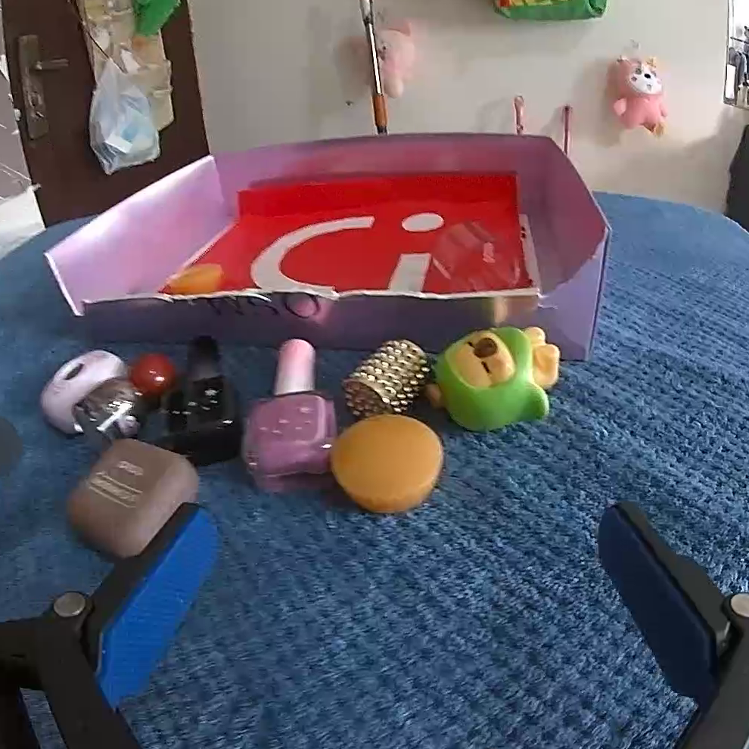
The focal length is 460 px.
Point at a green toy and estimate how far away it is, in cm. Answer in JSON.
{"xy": [495, 376], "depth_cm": 16.6}
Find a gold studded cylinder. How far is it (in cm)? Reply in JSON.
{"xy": [390, 379], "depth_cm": 18.0}
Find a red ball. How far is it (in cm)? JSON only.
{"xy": [154, 372], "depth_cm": 19.8}
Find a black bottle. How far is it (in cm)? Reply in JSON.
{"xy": [200, 410], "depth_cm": 17.6}
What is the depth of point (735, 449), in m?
0.159
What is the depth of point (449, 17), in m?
1.062
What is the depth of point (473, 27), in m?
1.072
